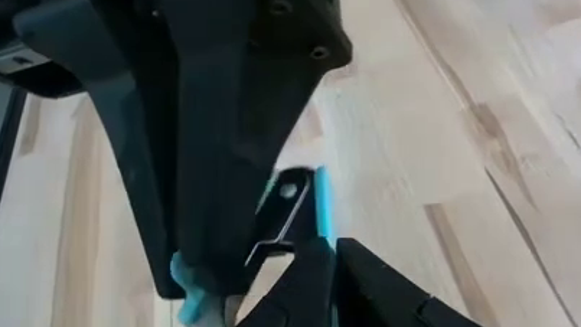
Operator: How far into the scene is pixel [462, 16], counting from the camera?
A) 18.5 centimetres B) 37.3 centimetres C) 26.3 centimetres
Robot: B)
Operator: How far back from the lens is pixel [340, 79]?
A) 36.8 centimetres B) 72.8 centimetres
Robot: A)
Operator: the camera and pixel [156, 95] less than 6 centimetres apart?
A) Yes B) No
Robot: B)
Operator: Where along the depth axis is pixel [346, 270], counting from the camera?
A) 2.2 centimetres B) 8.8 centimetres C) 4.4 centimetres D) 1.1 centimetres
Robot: B)
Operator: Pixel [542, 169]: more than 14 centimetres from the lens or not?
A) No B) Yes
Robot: B)
